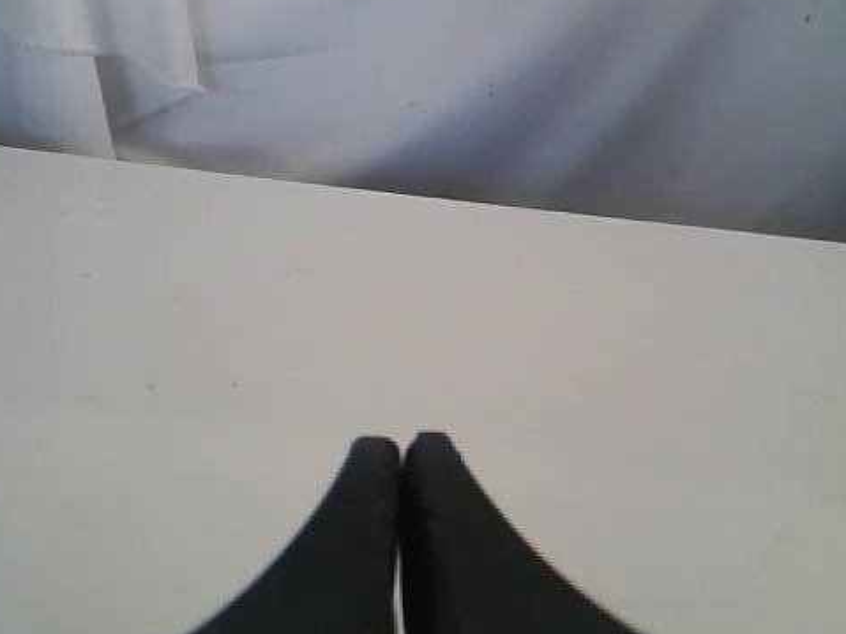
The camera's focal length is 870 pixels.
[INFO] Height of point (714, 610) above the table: 0.0 centimetres
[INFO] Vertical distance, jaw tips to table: 18.8 centimetres
